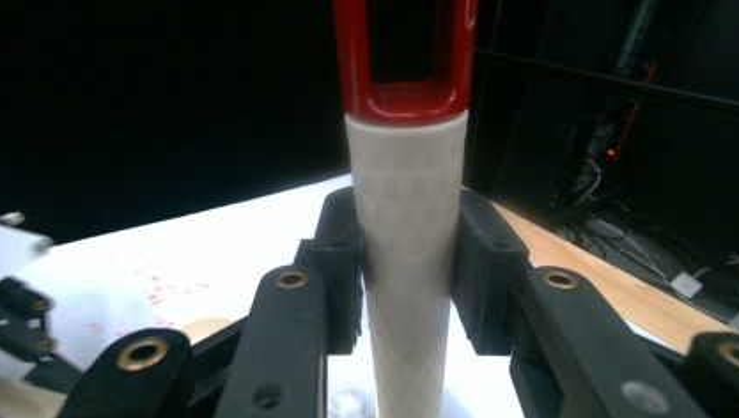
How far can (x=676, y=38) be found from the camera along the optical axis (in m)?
1.443

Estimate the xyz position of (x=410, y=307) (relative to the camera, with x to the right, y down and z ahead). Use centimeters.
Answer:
(1.0, 2.4, 9.2)

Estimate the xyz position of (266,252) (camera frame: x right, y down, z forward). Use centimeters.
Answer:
(-9.9, 4.2, 37.2)

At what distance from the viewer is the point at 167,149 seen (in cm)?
99.2

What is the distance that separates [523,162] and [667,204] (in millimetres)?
645

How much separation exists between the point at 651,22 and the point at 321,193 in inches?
66.54

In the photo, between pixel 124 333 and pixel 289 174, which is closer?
pixel 124 333

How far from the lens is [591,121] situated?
1583 mm

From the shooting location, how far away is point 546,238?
44.7 centimetres

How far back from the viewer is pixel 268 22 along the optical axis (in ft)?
3.387

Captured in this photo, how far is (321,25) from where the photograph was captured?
1.127 m

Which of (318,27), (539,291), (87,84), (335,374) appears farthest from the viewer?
(318,27)

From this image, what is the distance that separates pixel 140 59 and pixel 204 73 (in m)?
0.144

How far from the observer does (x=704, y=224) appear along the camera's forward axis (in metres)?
1.378

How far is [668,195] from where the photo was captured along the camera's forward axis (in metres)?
1.495

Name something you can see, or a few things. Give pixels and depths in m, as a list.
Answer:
- brush handle (408, 254): 0.085 m

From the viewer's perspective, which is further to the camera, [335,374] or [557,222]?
[557,222]

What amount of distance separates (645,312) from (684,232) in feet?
4.760
